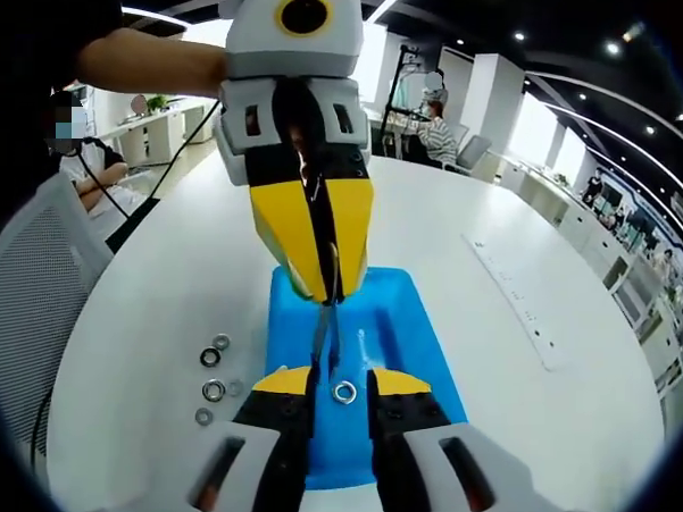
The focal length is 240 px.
**Question:** Who's closer to the camera, pixel (152, 301) or pixel (183, 409)?
**Answer:** That's pixel (183, 409).

**Question:** Judging by depth only, is pixel (341, 370) nearer to the viewer than pixel (208, 252)?
**Answer:** Yes

**Question:** what is distance of pixel (325, 467) to the camera
(in inches)
**Answer:** Maybe 4.7 in.

**Question:** Where along the depth axis is pixel (524, 235), counting from the camera, in inches?
**Answer:** Pixel (524, 235) sits about 19.5 in away.

**Question:** Tell me how far it is between pixel (341, 370) and pixel (208, 252). (in inches)
**Answer:** 8.5 in or so.

**Question:** What's the camera's distance to pixel (292, 420), in inches?
**Answer:** 2.6 in or so.

**Question:** Based on this photo, what's the distance between pixel (325, 467) and pixel (183, 409), in inches?
**Answer:** Roughly 4.6 in in a straight line.

